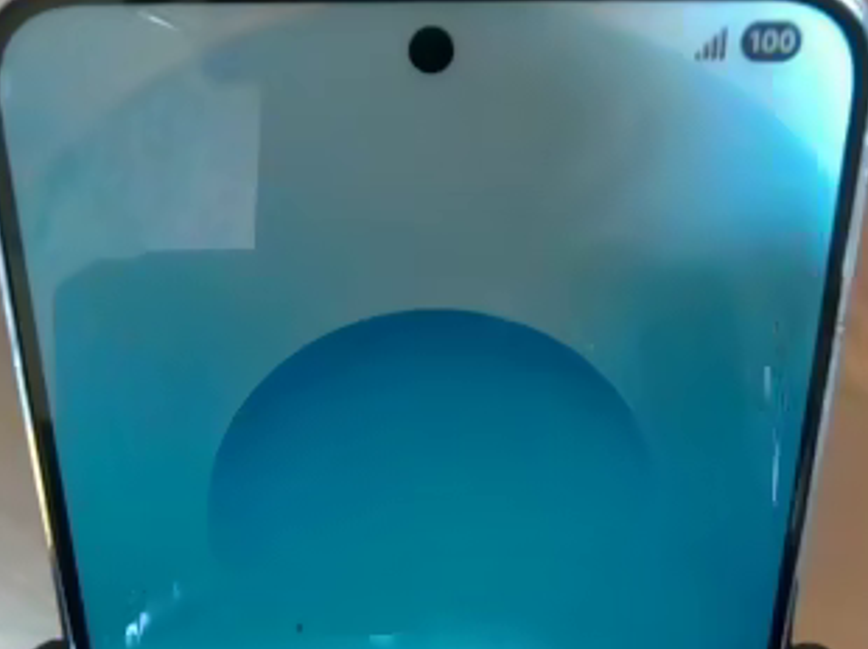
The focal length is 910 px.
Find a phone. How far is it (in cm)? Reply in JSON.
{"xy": [424, 211], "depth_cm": 7.3}
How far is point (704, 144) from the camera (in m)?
0.07
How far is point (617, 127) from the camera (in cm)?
7.1
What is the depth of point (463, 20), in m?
0.07
